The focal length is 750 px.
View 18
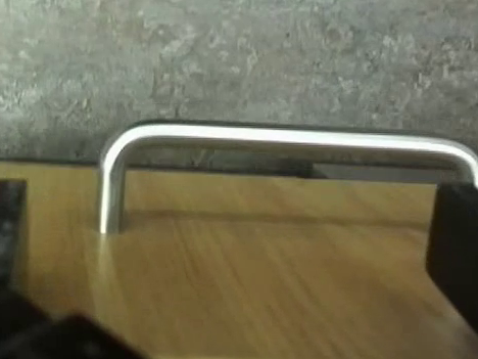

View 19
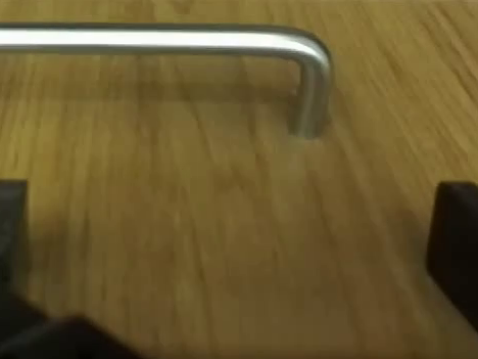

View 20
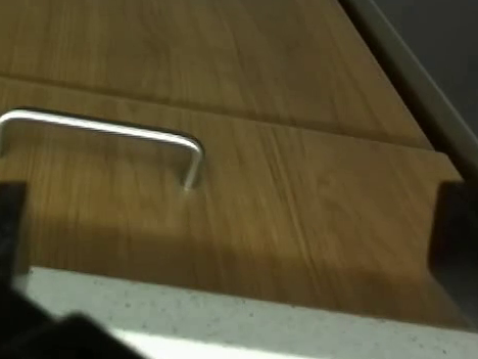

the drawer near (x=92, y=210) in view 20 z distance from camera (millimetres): 367
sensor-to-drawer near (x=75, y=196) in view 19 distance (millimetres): 190
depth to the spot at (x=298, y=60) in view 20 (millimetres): 580
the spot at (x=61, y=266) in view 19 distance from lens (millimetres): 172
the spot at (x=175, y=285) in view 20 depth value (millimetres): 346
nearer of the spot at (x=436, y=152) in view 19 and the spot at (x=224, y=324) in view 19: spot at (x=224, y=324) in view 19
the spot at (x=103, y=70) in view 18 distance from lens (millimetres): 928
